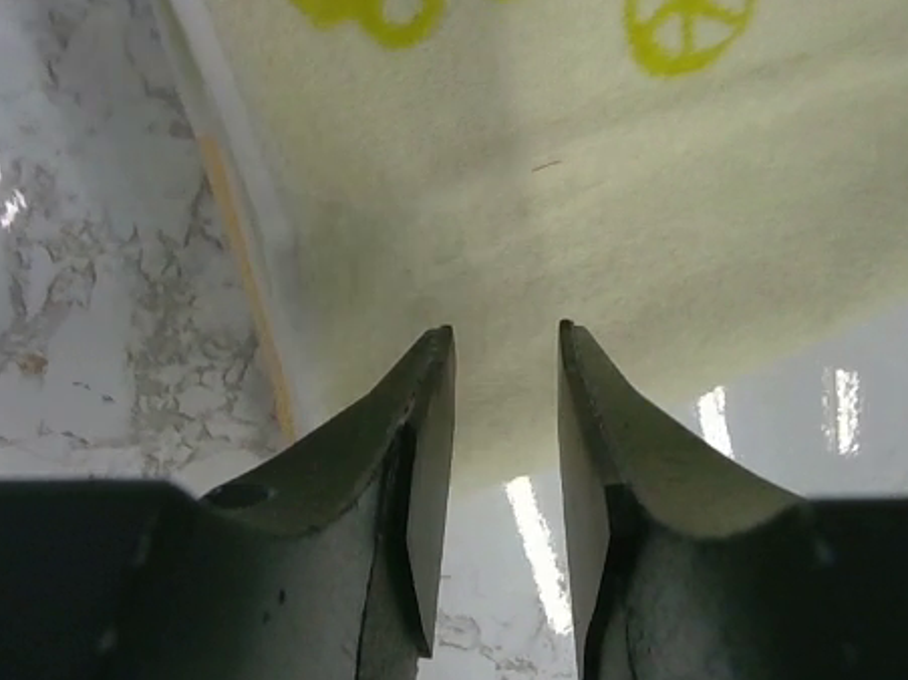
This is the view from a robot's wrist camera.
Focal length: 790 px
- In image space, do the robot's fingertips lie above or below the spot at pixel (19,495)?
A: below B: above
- B: above
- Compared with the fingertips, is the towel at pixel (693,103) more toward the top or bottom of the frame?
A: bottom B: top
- B: top
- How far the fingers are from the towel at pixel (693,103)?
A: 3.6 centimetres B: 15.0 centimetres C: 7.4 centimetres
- C: 7.4 centimetres
